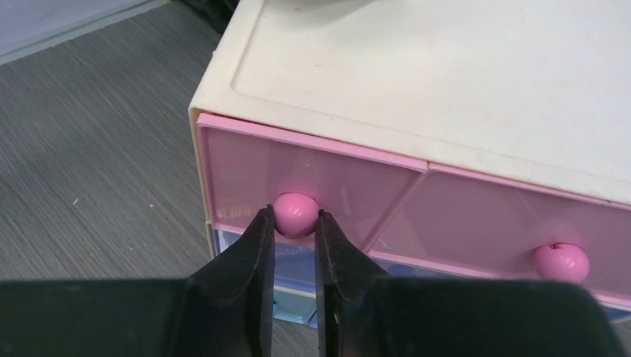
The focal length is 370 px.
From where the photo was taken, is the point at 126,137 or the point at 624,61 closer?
the point at 624,61

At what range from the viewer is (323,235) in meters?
0.113

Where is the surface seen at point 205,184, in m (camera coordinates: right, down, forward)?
(-0.042, 0.002, 0.136)

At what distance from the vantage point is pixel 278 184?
5.26 inches

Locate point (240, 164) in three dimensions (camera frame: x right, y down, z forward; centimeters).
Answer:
(-2.6, -0.5, 12.7)

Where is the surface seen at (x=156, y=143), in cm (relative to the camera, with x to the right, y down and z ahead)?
(-17.1, -3.7, 38.4)

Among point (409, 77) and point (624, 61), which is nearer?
point (409, 77)

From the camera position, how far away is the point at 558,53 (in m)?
0.169

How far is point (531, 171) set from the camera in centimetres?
12.3

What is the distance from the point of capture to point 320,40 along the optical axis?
142mm

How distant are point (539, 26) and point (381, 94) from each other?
107 millimetres

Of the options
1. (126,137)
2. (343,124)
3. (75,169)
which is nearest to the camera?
(343,124)

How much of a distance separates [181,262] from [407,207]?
24.9 cm

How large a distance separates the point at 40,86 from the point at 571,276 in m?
0.505

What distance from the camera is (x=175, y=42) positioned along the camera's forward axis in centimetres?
47.7

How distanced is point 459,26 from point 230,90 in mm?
112

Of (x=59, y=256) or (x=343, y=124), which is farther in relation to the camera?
(x=59, y=256)

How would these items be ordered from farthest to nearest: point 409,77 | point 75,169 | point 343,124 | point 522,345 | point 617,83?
point 75,169 > point 617,83 > point 409,77 > point 343,124 > point 522,345

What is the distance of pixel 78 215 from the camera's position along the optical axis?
32.6 centimetres

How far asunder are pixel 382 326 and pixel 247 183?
0.342 ft

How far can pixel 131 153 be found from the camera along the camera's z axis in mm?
372

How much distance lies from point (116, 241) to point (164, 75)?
220 mm

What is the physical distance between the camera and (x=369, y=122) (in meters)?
0.122
